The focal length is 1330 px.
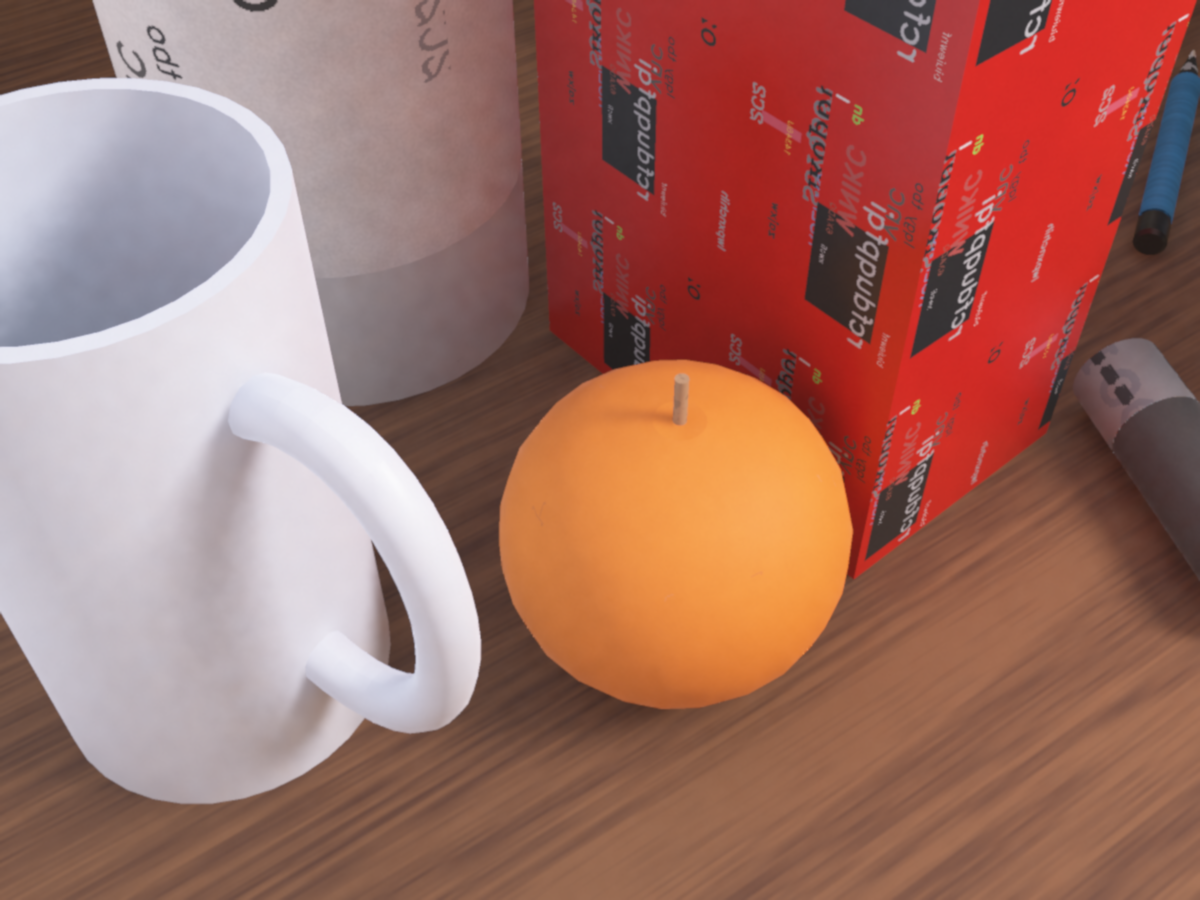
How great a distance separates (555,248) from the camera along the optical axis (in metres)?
0.315

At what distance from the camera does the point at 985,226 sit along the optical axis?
228 millimetres

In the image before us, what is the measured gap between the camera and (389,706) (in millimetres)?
225

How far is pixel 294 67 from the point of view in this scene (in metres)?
0.254

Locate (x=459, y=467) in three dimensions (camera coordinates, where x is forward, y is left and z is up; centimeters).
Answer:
(30.8, 3.2, -0.4)

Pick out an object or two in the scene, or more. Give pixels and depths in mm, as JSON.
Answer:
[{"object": "battery", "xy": [1149, 432], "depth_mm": 289}]

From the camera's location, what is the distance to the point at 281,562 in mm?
215

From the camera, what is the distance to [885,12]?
200mm

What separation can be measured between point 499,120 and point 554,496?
0.103m

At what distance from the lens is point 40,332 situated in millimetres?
234

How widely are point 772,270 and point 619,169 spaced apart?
0.045 metres

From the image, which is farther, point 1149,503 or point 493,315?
point 493,315

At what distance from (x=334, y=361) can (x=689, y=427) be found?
0.112 metres

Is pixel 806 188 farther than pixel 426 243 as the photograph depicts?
No

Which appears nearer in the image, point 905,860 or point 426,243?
point 905,860

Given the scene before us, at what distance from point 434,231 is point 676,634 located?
0.116 m

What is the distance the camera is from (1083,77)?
0.220 meters

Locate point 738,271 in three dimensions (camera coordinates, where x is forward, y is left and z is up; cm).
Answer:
(26.2, -2.7, 3.5)
